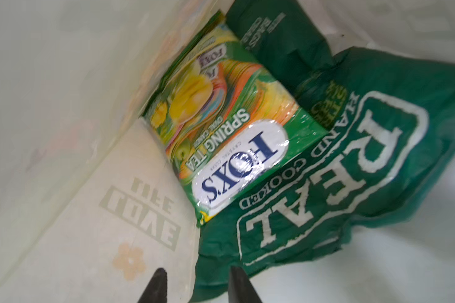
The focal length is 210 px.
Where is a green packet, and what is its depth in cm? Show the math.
Position in the image: (227, 121)
Edges: (170, 163), (270, 74)
Apparent size = √((270 − 170)² + (163 − 74)²) = 134 px
Physical size ≈ 12.5 cm
Distance from the camera = focal length × physical size ÷ apparent size = 210 × 12.5 ÷ 134 = 19.6 cm
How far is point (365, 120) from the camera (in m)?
0.153
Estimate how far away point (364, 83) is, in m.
0.160
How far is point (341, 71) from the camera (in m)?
0.182
